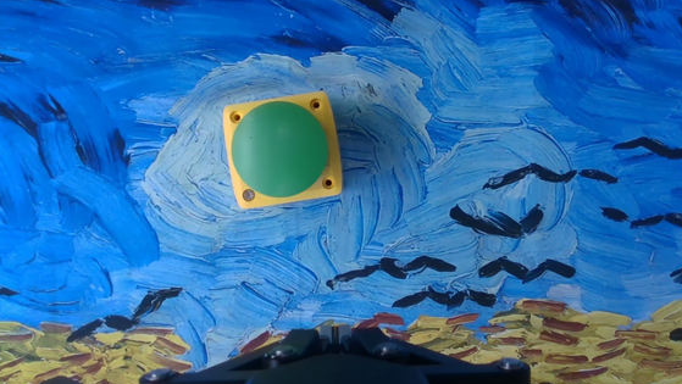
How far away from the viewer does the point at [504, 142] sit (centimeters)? 42.5
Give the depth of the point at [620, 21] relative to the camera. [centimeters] 42.4
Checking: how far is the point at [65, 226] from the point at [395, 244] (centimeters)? 25.4
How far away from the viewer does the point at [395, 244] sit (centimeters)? 42.6
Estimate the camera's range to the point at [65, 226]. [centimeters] 42.6
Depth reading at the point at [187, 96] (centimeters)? 42.5
